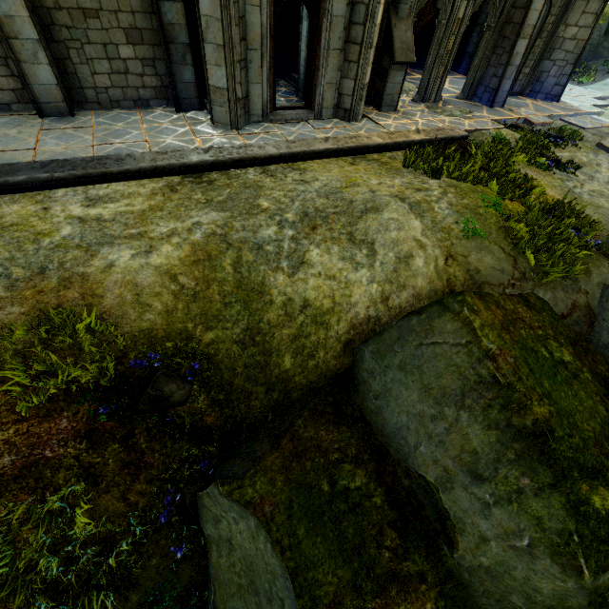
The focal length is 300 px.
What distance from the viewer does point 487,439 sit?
3.21 m

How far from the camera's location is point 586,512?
2.67m

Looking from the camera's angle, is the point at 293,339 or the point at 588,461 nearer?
the point at 588,461

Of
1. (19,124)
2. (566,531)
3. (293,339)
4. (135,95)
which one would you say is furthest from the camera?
(135,95)

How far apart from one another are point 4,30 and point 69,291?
22.1 feet

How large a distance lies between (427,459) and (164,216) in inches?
220

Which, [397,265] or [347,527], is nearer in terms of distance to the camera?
[347,527]

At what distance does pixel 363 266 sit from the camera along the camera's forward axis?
5141mm

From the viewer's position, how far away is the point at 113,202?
18.5 ft

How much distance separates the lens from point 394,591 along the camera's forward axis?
124 inches

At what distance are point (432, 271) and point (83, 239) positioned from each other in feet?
18.7

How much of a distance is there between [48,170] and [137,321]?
12.4 ft

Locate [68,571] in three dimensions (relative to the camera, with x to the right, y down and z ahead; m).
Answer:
(-2.60, 2.95, 3.36)

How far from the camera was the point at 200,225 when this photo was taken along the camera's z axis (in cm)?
542

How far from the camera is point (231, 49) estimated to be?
682 centimetres

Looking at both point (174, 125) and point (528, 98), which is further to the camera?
point (528, 98)

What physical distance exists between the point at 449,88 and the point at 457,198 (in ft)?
34.6

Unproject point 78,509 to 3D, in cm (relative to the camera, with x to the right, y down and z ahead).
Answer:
(-253, 229, 340)

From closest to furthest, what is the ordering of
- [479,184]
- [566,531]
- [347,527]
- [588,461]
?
[566,531], [588,461], [347,527], [479,184]

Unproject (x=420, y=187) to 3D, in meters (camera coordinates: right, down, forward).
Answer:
(2.32, -2.34, 6.11)

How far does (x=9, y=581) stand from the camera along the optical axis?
3062 millimetres

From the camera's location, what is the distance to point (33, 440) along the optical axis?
11.4 ft

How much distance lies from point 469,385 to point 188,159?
6.57 m
